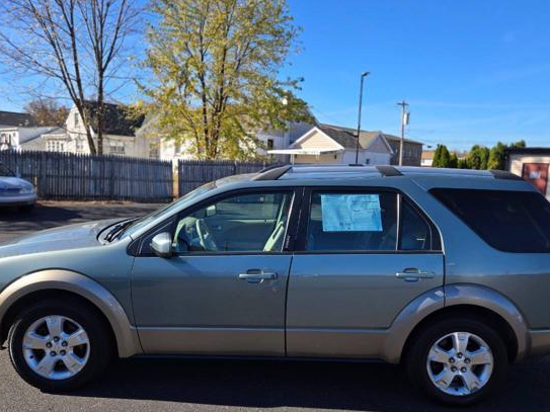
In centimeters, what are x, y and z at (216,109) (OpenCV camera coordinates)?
(-281, -461, 2017)

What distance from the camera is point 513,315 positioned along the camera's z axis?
2.88 metres

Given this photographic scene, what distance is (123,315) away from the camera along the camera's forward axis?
117 inches

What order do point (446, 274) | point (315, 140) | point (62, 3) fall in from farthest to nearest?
point (315, 140) → point (62, 3) → point (446, 274)

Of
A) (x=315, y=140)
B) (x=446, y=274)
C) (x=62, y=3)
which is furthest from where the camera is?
(x=315, y=140)

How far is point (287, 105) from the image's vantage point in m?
20.8

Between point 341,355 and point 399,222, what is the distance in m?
1.05

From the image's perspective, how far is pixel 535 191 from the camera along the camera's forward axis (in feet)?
10.4

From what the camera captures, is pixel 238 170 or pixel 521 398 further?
pixel 238 170

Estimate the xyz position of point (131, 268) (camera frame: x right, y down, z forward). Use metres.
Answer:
(-1.01, 0.44, 2.94)

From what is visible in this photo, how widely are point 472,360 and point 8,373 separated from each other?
3.51 meters

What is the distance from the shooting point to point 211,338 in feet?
9.78

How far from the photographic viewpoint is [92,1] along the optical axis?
58.0 feet

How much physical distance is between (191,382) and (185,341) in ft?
1.56

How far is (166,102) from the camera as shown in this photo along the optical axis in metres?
19.4

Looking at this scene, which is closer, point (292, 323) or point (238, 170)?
point (292, 323)

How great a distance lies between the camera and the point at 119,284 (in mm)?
2940

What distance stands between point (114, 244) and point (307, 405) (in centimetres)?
180

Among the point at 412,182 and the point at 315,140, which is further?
the point at 315,140

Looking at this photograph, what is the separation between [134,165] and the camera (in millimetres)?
18145

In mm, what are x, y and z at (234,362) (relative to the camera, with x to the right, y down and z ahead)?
(-347, 1345, 3587)

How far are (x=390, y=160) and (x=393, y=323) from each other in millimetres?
52689

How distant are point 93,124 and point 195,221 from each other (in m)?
21.8
